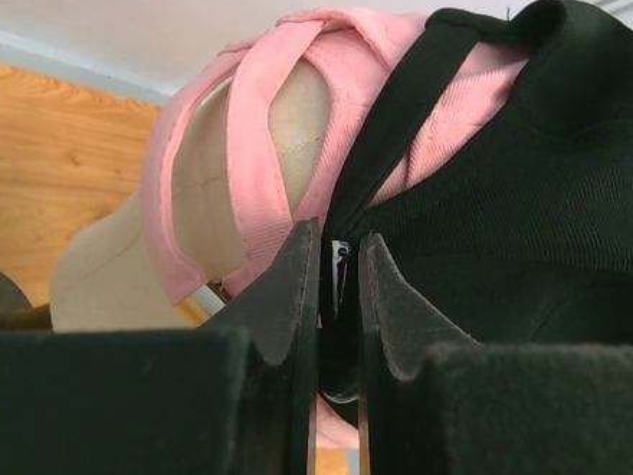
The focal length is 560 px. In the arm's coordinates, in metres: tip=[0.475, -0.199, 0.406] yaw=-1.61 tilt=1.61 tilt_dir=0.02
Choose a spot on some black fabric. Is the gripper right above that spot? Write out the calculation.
Black fabric: pixel (597, 216)
Going straight down, the gripper lands at: (239, 277)
Offset right in the picture ≈ 0.039 m
Offset up in the picture ≈ 0.011 m
Picture right, in the arm's axes = (cos(yaw), sin(yaw)) = (cos(-1.61), sin(-1.61)) = (-0.039, -0.999)
Picture up, in the arm's axes = (-sin(yaw), cos(yaw)) = (0.999, -0.039)
Move = offset right × picture right + offset up × picture up = 0.039 × (-0.039, -0.999) + 0.011 × (0.999, -0.039) = (0.009, -0.039) m
Goal = tip + move = (0.475, -0.199) + (0.009, -0.039) = (0.484, -0.238) m
Distance to move = √(0.009² + (-0.039)²) = 0.040 m
Lined up (within 0.02 m)? 0.040 ≥ 0.02, so no
